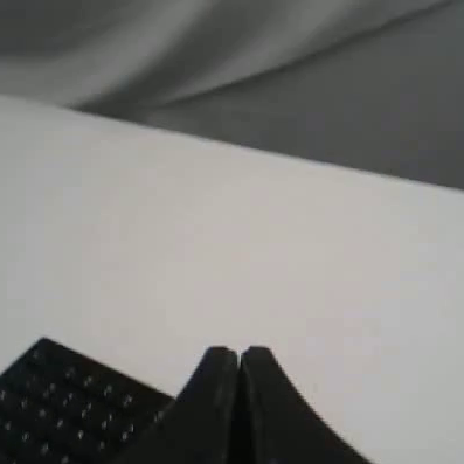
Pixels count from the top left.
Q: How far across, left or right, is the keyboard at [59, 414] from the jaws, in cm? Format: JSON Count right as positive.
A: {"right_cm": -12.0}
Q: Distance the end effector must still advance to draw level with the keyboard at [59, 414], in cm? Format: JSON
A: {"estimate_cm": 24.5}
